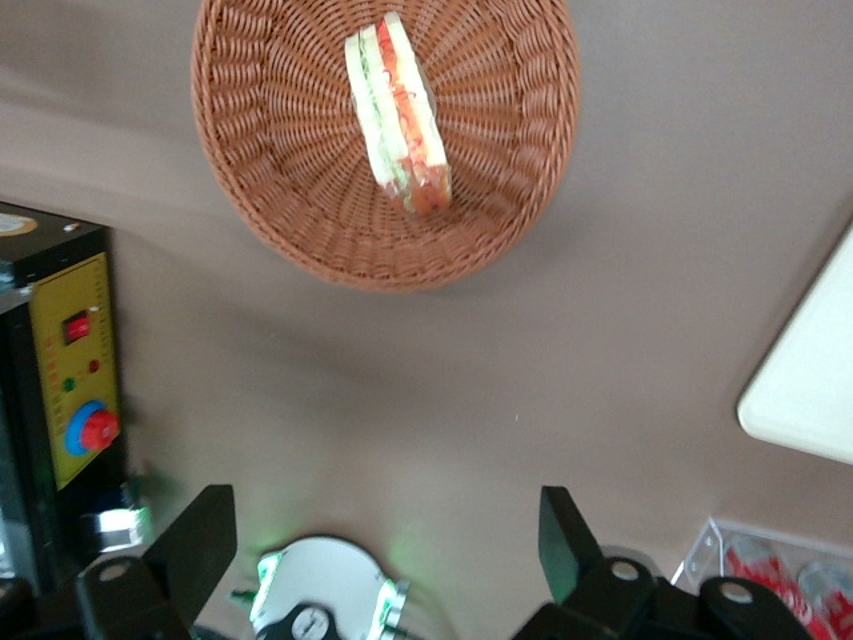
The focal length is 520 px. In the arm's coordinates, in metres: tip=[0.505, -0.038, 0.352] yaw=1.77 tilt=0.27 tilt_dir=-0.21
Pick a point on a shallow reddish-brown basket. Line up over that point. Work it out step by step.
Shallow reddish-brown basket: at (280, 132)
Going straight down, the gripper lands at: (454, 239)
Offset right in the picture ~ -0.153 m
Offset up in the picture ~ 0.087 m
Picture right, in the arm's axes = (cos(yaw), sin(yaw)) = (cos(1.77), sin(1.77)) = (-0.198, 0.980)
Picture up, in the arm's axes = (-sin(yaw), cos(yaw)) = (-0.980, -0.198)
Move = offset right * picture right + offset up * picture up = -0.153 * (-0.198, 0.980) + 0.087 * (-0.980, -0.198) = (-0.055, -0.167) m
Goal = tip + move = (0.505, -0.038) + (-0.055, -0.167) = (0.450, -0.205) m
Length of the move = sqrt((-0.055)**2 + (-0.167)**2) = 0.176 m
Lined up to begin with (within 0.02 m)? 0.176 >= 0.02, so no
